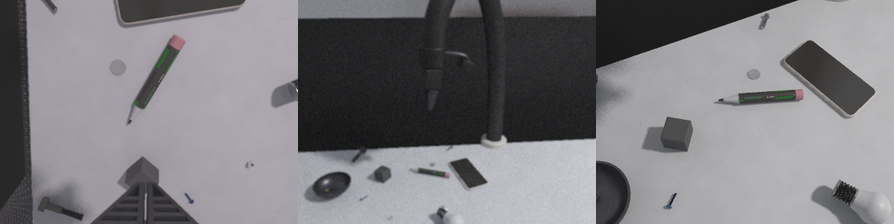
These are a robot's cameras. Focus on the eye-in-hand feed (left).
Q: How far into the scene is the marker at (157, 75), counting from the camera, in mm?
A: 312 millimetres
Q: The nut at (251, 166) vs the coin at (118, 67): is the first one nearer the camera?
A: nope
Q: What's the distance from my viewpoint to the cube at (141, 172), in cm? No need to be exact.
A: 35 centimetres
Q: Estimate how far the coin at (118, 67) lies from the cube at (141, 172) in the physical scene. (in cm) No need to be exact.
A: 14 centimetres
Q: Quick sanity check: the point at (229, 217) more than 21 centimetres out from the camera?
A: yep
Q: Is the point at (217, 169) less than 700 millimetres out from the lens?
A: yep
